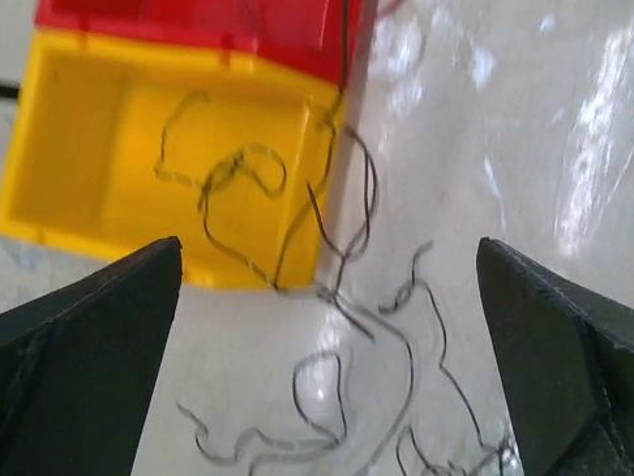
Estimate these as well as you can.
### How far is the yellow bin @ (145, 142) in front of your fingers, counting only the direction they point?
roughly 6.7 inches

### How far across, left or right, is the yellow bin from the jaws?
left: 5.4 inches

